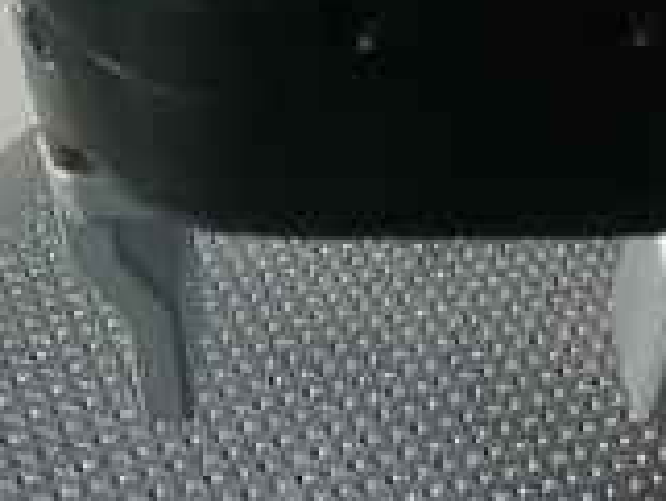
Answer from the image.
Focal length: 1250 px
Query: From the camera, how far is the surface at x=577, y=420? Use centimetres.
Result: roughly 66.0 centimetres
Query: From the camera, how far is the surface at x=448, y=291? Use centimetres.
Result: roughly 74.1 centimetres
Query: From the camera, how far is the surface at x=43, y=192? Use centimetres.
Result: roughly 78.2 centimetres
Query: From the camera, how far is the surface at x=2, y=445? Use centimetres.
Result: roughly 60.5 centimetres
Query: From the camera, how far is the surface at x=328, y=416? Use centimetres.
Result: roughly 64.6 centimetres
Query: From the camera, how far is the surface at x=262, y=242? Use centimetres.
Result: roughly 76.0 centimetres
